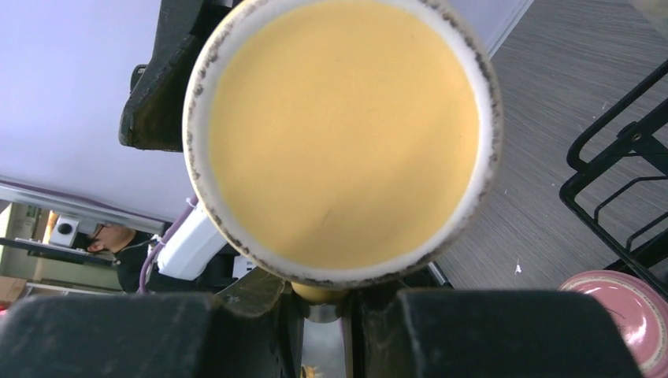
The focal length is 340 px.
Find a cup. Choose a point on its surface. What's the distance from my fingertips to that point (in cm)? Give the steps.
Where the fingertips would meet: at (322, 234), depth: about 14.9 cm
Cup: at (332, 256), depth: about 6.4 cm
Forward = object depth - fingertip depth = 6.4 - 14.9 = -8.5 cm
Right of the fingertips: about 0.4 cm
Down from the fingertips: about -0.6 cm
Total distance = sqrt(forward^2 + right^2 + down^2) = sqrt((-8.5)^2 + 0.4^2 + (-0.6)^2) = 8.5 cm
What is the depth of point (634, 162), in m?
0.402
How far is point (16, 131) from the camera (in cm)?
59.7
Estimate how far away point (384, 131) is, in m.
0.059
